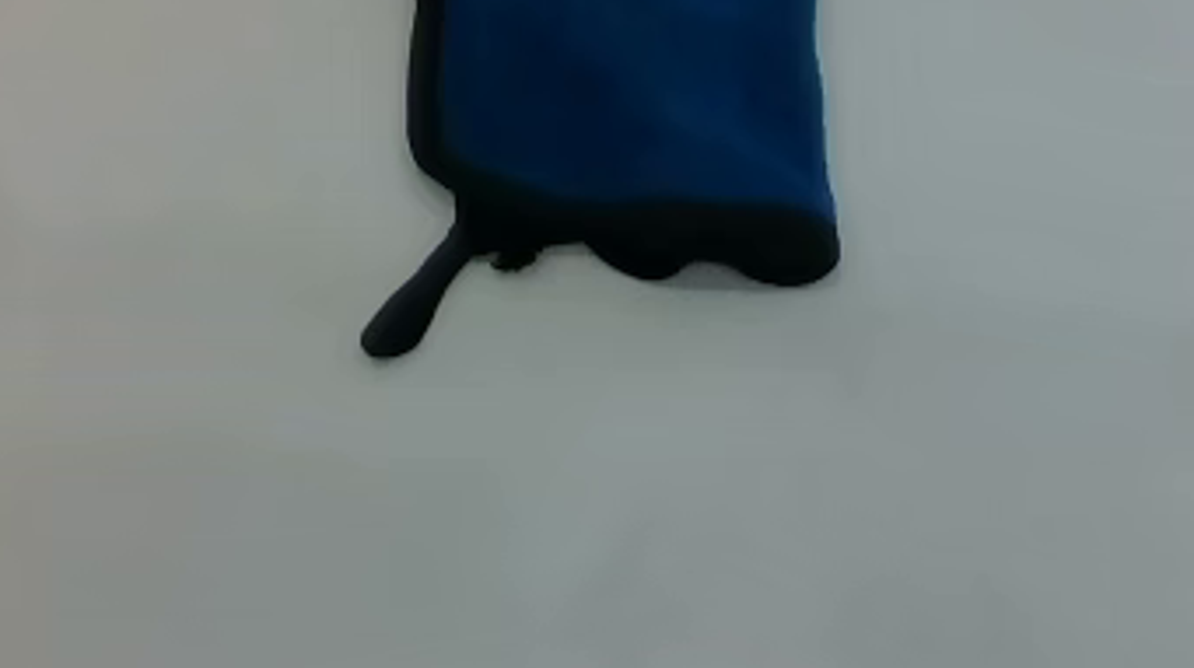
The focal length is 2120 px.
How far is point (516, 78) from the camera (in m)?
0.57
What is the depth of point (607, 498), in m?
0.53
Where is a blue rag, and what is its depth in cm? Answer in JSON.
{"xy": [628, 85], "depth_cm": 57.2}
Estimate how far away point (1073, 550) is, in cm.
52.8
